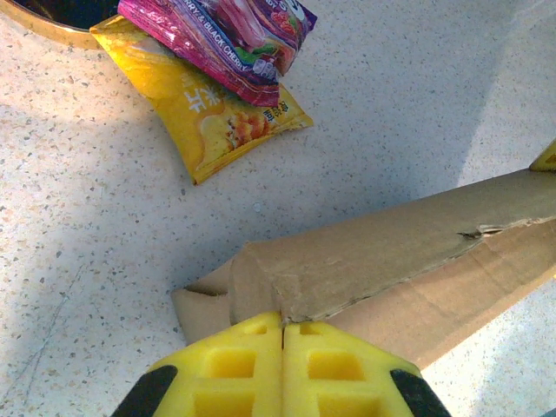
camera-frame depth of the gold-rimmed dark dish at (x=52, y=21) about 0.224 m
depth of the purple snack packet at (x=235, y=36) about 0.241 m
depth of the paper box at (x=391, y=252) about 0.113 m
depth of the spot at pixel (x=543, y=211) about 0.147 m
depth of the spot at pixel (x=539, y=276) about 0.172 m
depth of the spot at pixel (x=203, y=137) about 0.246 m
